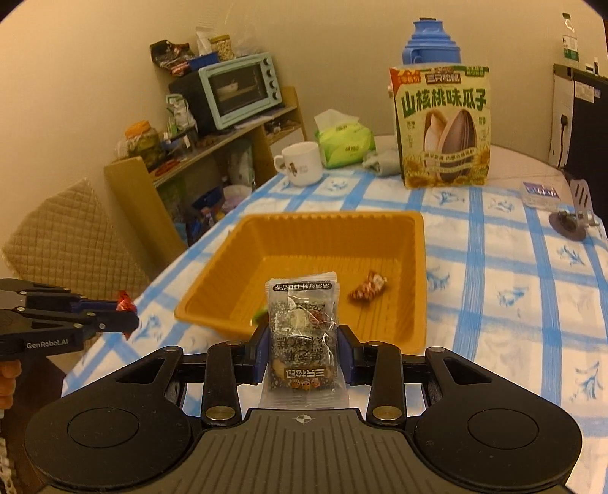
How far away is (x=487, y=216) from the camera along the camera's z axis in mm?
423

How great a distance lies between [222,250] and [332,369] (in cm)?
30.1

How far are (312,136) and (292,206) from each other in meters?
1.02

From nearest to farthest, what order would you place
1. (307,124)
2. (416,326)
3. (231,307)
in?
1. (416,326)
2. (231,307)
3. (307,124)

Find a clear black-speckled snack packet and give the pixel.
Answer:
(301, 334)

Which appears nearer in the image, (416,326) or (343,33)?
(416,326)

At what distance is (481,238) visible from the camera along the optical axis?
0.39 metres

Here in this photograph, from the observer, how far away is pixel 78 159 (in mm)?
827

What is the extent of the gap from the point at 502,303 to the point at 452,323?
0.262ft

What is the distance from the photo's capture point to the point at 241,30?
1.06 meters

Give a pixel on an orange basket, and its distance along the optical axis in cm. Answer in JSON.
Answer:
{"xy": [418, 266], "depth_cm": 28.8}

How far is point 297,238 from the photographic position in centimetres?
43.2

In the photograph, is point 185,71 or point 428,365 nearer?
point 428,365

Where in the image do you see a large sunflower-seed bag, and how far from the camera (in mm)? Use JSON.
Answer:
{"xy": [442, 129], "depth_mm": 438}

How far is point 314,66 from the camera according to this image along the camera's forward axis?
1.13 metres

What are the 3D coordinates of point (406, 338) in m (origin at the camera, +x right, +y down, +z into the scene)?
(0.096, 0.071, 0.248)

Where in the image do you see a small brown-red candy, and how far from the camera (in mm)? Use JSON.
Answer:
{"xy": [367, 288], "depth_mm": 344}

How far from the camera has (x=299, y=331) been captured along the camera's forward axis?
0.452 feet

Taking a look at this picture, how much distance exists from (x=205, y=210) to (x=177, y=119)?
44.9 centimetres

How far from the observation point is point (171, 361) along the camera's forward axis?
7.9 centimetres

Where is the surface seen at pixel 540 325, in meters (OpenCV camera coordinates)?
(0.289, 0.076, 0.251)
